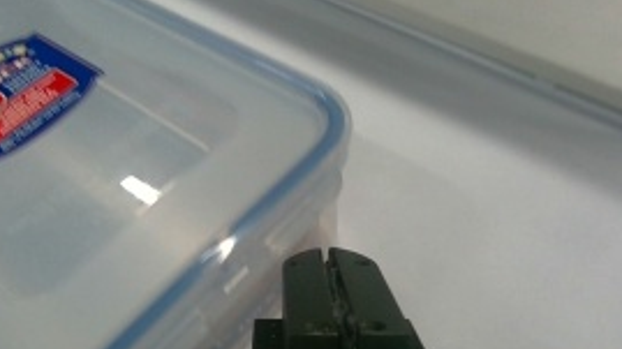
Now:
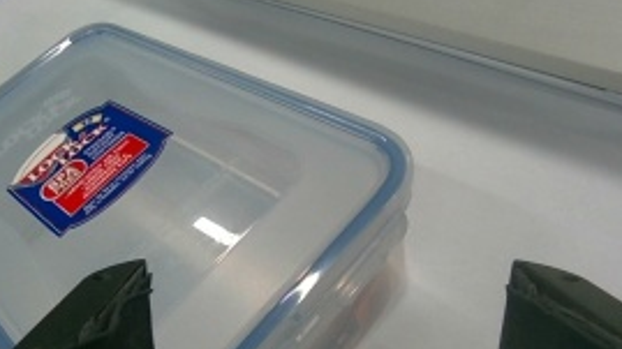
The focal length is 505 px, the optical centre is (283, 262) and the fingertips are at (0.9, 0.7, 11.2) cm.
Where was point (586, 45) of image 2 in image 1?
[522, 32]
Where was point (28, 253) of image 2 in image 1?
out of view
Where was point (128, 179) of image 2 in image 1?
[52, 117]
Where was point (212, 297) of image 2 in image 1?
[134, 246]
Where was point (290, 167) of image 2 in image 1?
[224, 120]
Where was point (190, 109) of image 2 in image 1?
[124, 51]
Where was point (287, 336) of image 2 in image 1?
[215, 285]
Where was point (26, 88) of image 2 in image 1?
out of view
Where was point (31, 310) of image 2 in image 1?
out of view
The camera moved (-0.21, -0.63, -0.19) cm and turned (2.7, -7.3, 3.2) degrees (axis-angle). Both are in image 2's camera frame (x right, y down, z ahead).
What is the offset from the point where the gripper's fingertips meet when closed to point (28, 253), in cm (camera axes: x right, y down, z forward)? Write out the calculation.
Same point in image 1: out of view, so can't triangulate
Estimated depth ≈ 15.8 cm
Right of the camera = (x - centre x) * depth / focal length = (28 - 283) * 15.8 / 505 = -8.0 cm
Down from the camera = (y - centre y) * depth / focal length = (253 - 262) * 15.8 / 505 = -0.3 cm
Offset = (right, down, depth) - fingertips = (-8.0, -0.3, 15.8) - (0.9, 0.7, 11.2) = (-8.9, -1.0, 4.6) cm
Between the fingers? no
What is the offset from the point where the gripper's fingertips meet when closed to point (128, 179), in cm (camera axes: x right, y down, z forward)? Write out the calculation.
Same point in image 1: (52, 117)
Lens distortion: small
Without the rotation = (52, 117) rotated by (-2.7, 7.3, -3.2) degrees = (122, 159)
Parallax in y = 159 - 179 = -20 px
Pixels from centre = 159 - 262 = -103 px
Depth = (focal length * move down - pixels from centre * move ahead) / parallax = (505 * (-0.63) - (-103) * (-0.19)) / (-20) = (-318.15 - 19.57) / (-20) = -337.72 / (-20) = 16.9 cm
Right of the camera = (x - centre x) * depth / focal length = (128 - 283) * 16.9 / 505 = -5.2 cm
Down from the camera = (y - centre y) * depth / focal length = (179 - 262) * 16.9 / 505 = -2.8 cm
Offset = (right, down, depth) - fingertips = (-5.2, -2.8, 16.9) - (0.9, 0.7, 11.2) = (-6.1, -3.5, 5.7) cm
Between the fingers? no
